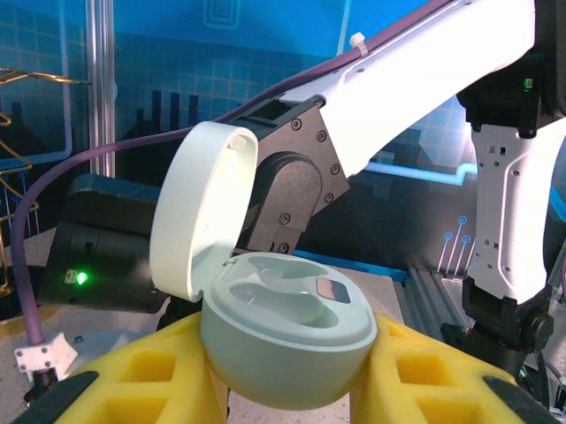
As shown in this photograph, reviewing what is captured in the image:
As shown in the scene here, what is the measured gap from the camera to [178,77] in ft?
2.379

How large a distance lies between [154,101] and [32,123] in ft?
0.760

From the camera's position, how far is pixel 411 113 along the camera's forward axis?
0.221 metres

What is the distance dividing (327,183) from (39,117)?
664 millimetres

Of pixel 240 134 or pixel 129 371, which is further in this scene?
pixel 240 134

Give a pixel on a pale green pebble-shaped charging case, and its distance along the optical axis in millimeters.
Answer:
[283, 358], 64 millimeters

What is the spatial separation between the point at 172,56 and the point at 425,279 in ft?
2.286

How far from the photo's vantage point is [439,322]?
558mm

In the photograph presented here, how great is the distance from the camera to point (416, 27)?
0.730ft

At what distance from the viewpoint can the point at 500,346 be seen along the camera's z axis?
40.1cm

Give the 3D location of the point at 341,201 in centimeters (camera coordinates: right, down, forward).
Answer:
(12.6, -2.1, 73.8)

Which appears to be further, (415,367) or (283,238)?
(283,238)

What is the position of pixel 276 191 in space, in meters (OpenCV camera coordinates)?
(-0.003, -0.010, 0.172)

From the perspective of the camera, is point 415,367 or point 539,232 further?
point 539,232

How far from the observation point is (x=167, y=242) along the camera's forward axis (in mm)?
75

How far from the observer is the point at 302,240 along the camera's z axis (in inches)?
30.62

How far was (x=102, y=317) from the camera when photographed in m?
0.463

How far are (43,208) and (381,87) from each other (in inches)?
28.39
